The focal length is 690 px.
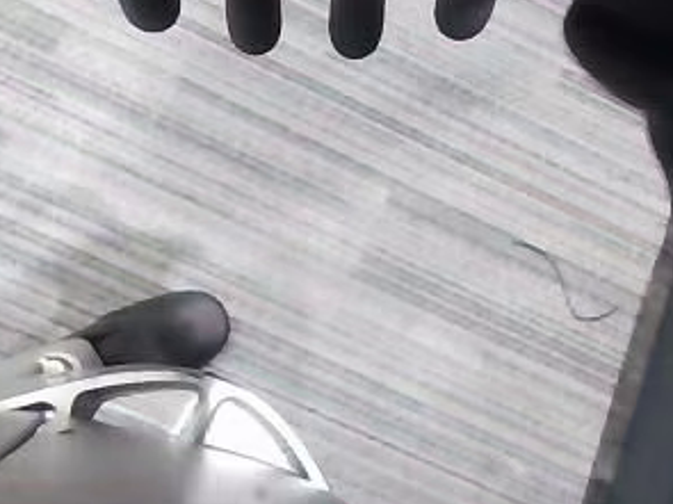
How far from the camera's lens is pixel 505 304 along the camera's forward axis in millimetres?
606

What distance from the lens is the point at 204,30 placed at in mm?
577

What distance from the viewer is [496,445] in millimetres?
590

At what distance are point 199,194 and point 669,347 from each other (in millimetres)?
415

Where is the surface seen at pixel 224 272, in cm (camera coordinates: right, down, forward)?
(-9.1, 1.6, 56.4)

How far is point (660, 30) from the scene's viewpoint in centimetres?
6.3

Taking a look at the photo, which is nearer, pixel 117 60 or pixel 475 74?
pixel 117 60

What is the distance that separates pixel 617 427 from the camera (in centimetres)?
61.0

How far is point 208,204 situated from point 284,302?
4.02 inches

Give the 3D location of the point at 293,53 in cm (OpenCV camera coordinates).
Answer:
(-3.7, -17.3, 59.0)

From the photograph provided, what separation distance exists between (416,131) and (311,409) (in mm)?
254

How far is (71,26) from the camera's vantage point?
557mm

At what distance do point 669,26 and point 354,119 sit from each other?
54.2cm

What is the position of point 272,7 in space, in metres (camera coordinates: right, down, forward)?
(-0.016, -0.062, 0.172)

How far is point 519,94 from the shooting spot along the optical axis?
2.056 feet

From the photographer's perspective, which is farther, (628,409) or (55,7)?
(628,409)

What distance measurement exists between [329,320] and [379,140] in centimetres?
16.2

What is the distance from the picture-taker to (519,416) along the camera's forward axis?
1.959 feet

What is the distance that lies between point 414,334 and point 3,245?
337 mm

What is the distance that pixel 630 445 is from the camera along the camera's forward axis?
23.78 inches
